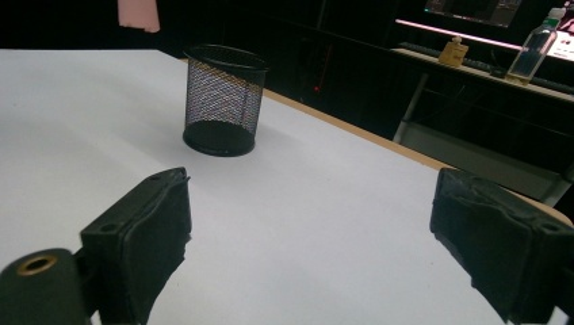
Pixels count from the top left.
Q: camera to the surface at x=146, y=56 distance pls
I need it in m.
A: Looks like 0.598 m.
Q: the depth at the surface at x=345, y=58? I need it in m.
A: Looks like 1.732 m.
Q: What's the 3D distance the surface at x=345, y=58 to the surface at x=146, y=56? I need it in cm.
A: I'd say 135.7 cm.
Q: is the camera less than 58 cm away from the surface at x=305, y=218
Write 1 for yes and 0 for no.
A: 1
